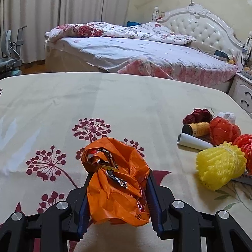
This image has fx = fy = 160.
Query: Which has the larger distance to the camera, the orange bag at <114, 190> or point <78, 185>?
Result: Point <78, 185>
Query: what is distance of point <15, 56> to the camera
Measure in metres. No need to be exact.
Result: 1.52 metres
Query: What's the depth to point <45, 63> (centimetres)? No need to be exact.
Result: 190 centimetres
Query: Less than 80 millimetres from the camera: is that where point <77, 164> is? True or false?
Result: False
